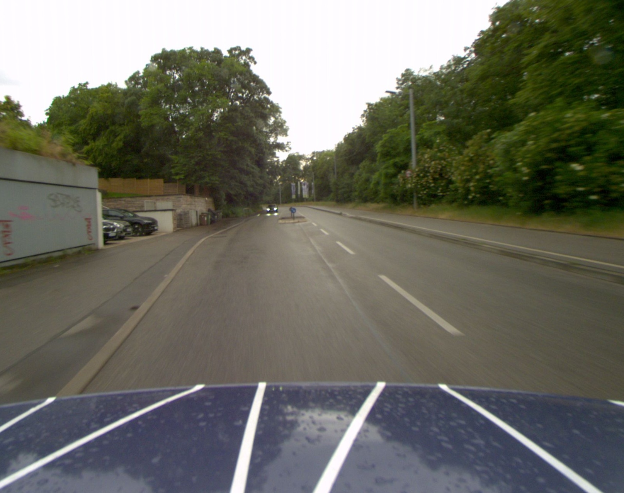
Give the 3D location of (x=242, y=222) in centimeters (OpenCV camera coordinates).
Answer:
(-637, -212, 3050)

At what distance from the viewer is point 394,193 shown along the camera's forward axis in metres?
30.4

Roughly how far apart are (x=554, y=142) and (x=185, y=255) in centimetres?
1284

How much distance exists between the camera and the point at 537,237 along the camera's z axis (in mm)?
10196

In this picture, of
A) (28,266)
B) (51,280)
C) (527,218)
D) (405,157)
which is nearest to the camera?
(51,280)

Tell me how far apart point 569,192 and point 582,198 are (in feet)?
6.04

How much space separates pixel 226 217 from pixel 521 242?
32.8m

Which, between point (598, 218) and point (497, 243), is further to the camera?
point (598, 218)

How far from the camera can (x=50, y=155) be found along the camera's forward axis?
9.28 metres

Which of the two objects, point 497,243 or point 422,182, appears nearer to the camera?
point 497,243

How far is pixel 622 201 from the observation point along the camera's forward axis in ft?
39.2

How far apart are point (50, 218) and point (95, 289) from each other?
4.30 metres

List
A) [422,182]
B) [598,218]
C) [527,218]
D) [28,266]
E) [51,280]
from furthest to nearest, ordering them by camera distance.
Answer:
[422,182] > [527,218] > [598,218] > [28,266] > [51,280]

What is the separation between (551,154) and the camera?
12.9 metres

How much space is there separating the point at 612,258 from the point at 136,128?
3804 cm

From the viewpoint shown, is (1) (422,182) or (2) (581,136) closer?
(2) (581,136)

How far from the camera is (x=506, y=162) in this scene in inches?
578

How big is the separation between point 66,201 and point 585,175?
16.0 meters

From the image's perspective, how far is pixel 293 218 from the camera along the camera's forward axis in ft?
85.2

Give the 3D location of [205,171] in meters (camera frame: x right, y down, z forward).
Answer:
(-10.31, -7.11, 31.79)

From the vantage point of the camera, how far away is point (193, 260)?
10.4 m

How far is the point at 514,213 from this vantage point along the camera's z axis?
1505cm

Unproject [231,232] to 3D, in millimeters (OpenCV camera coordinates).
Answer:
(-5006, -869, 20698)
